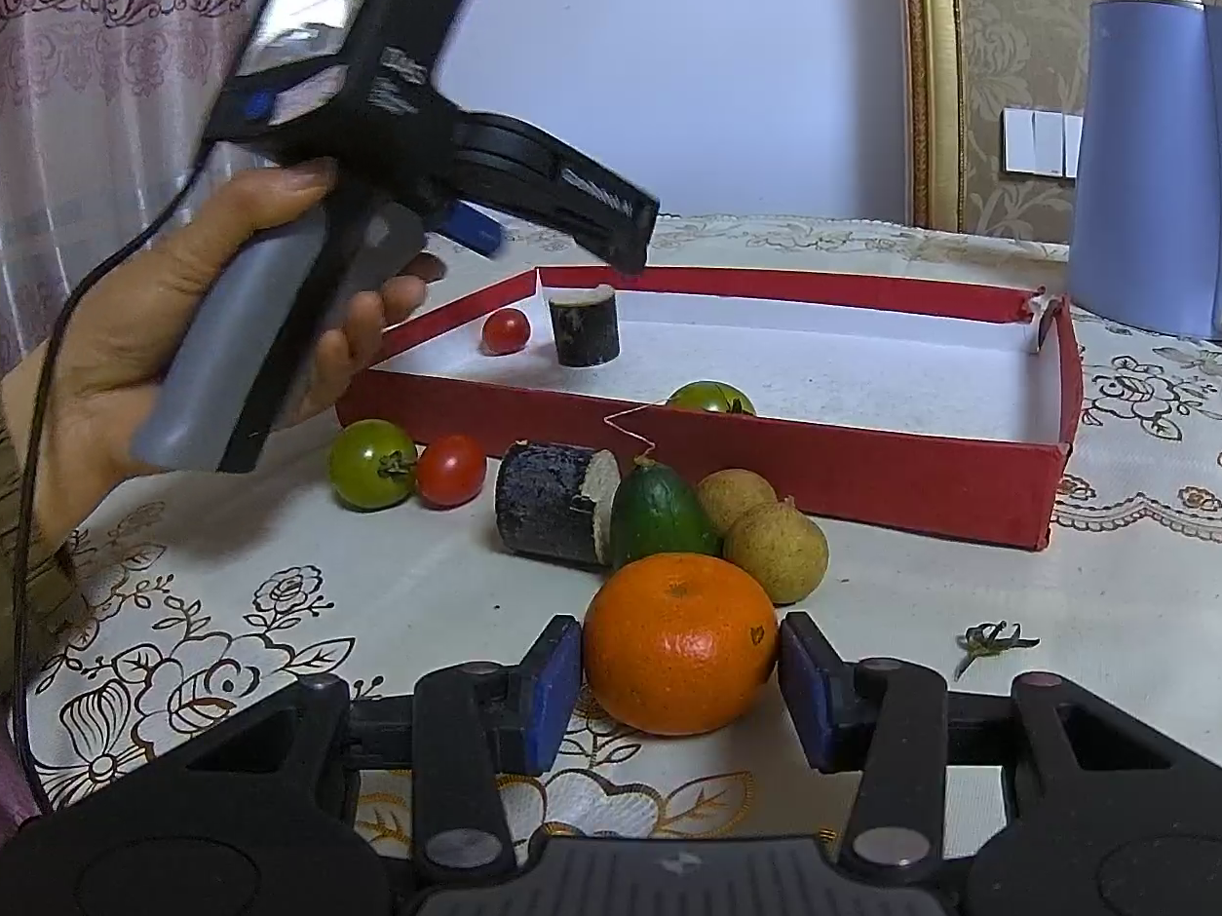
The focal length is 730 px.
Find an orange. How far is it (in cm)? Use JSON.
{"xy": [678, 629], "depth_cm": 13.1}
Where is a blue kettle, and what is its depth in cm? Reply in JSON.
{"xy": [1176, 216], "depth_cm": 36.3}
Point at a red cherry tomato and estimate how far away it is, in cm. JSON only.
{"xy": [505, 330], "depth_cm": 39.8}
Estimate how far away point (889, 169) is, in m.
1.000
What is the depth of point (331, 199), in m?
0.190
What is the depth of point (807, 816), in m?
0.134
